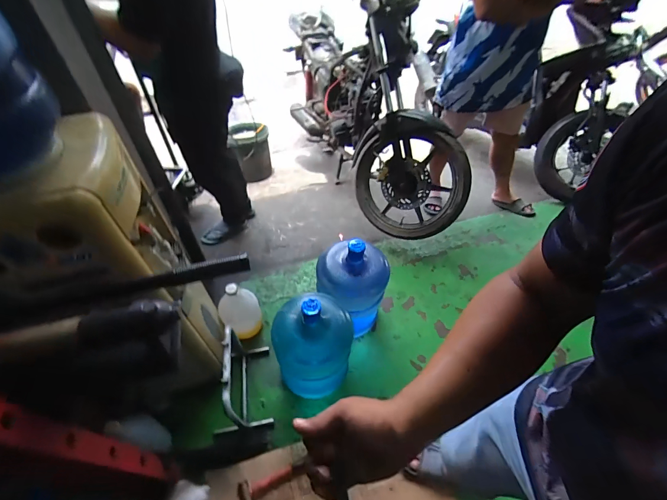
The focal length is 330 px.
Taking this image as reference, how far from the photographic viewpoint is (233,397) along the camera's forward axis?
1.180 metres

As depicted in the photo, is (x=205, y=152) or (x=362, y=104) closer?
(x=205, y=152)

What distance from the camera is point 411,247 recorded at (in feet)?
5.458

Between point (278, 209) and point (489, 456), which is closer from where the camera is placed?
point (489, 456)

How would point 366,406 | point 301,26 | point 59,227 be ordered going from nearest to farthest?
point 366,406
point 59,227
point 301,26

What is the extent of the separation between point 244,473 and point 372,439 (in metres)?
0.902

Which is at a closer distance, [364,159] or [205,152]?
[205,152]

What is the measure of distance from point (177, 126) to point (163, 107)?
7.8 centimetres

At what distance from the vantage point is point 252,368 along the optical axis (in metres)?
1.263

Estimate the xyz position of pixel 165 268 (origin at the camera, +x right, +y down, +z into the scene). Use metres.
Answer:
(-0.418, 0.045, 0.827)

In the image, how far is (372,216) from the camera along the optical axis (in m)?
1.616

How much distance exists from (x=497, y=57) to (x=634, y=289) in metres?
1.381

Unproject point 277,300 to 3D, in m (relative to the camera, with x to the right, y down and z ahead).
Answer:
(-0.246, 0.222, 1.458)

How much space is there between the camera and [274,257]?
1676 mm

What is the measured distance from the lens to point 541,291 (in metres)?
0.371

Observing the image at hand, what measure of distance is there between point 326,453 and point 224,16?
140.2 centimetres

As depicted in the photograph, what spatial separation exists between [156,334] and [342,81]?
1.578 metres

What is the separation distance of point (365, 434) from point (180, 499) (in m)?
0.887

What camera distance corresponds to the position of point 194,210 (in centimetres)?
195.1

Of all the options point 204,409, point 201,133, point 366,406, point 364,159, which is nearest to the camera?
point 366,406

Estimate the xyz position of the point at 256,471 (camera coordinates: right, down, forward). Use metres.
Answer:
(-0.243, 0.702, 1.050)

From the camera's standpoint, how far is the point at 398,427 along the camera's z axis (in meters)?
0.359

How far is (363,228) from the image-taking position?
1.820 m
